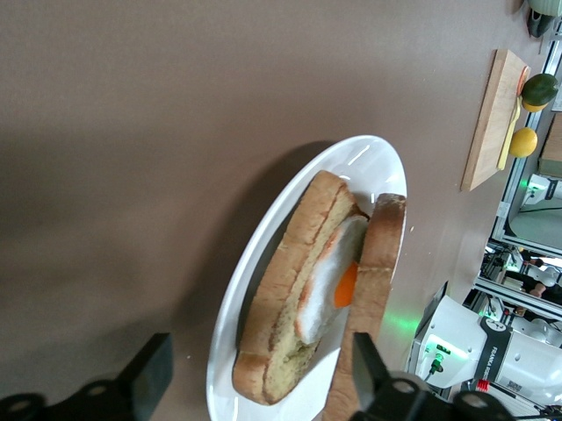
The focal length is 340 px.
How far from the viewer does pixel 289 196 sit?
165mm

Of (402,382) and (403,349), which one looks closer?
(402,382)

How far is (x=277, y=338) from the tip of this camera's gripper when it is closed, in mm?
19

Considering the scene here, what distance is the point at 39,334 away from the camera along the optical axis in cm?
12.2

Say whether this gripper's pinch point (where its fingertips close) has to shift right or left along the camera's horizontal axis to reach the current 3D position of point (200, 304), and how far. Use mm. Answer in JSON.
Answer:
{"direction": "left", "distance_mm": 34}

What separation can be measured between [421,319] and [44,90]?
2.354 ft

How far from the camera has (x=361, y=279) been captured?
0.186 meters

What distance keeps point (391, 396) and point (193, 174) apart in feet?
0.383

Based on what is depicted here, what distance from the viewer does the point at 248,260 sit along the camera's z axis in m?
0.149

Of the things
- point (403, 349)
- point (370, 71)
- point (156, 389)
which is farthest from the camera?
point (403, 349)

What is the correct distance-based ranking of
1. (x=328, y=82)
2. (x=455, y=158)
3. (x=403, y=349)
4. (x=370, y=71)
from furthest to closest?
(x=403, y=349) → (x=455, y=158) → (x=370, y=71) → (x=328, y=82)

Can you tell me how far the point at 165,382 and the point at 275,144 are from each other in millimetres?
130

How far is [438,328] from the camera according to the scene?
701 mm

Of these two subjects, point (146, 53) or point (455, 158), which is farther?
point (455, 158)

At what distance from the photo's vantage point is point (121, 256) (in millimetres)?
139

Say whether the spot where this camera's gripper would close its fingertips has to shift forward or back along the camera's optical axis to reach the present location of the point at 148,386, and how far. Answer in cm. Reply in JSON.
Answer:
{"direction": "back", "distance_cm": 3.6}

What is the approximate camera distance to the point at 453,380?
70.5 cm

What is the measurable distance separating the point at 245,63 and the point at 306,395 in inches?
9.74

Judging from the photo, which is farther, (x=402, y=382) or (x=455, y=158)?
(x=455, y=158)

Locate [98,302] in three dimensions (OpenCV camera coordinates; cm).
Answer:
(-7.5, 3.5, 13.6)

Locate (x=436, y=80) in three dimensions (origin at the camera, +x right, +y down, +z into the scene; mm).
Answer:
(167, -146, 368)

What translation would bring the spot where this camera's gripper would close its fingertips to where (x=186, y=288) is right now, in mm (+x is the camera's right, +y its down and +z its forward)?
(-39, -25, 7)

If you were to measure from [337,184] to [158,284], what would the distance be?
4.02 inches

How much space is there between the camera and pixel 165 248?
15.4 cm

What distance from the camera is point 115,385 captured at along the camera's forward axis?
11.1 centimetres

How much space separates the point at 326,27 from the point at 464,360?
70.8 cm

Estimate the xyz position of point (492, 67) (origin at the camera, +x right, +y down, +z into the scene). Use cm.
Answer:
(34.3, -24.2, 55.5)
